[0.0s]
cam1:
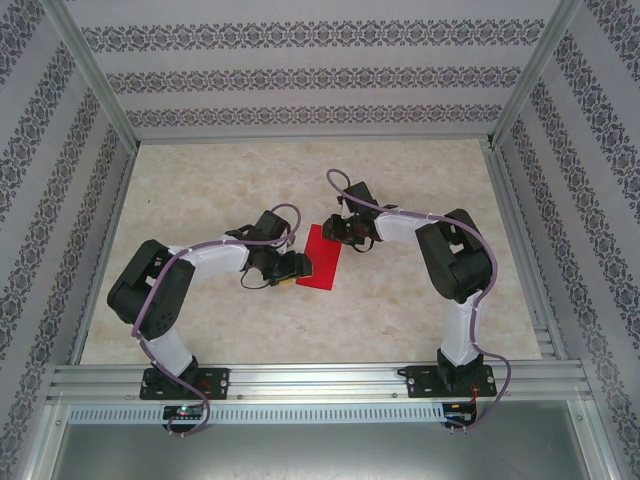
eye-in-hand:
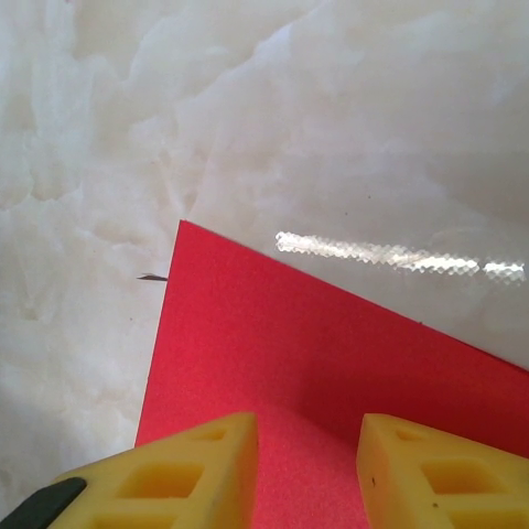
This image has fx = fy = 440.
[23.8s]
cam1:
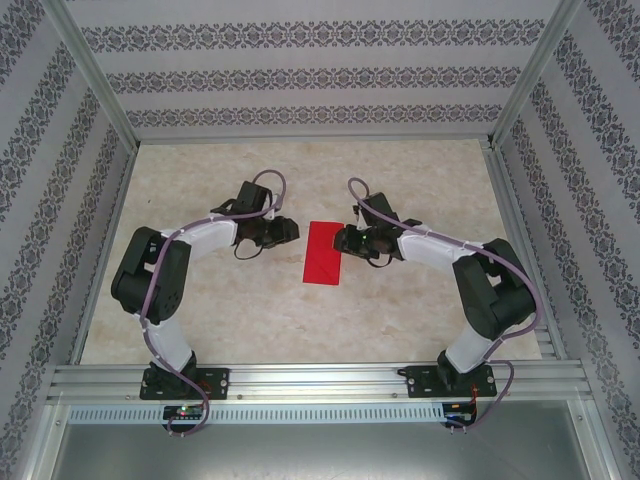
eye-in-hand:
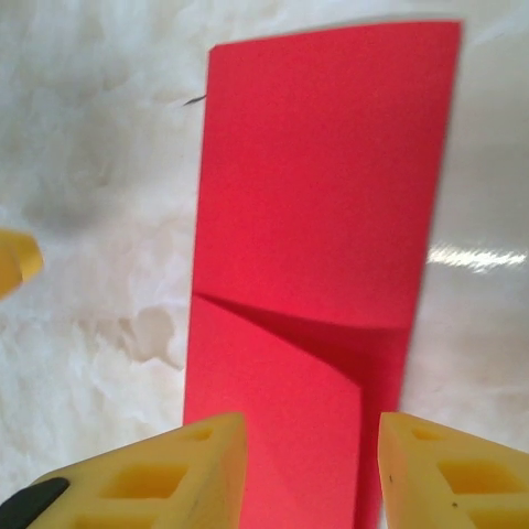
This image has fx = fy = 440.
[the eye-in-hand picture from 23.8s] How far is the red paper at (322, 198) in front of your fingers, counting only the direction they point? Approximately 7.2 cm
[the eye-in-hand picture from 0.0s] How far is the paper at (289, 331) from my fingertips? Approximately 2.3 cm
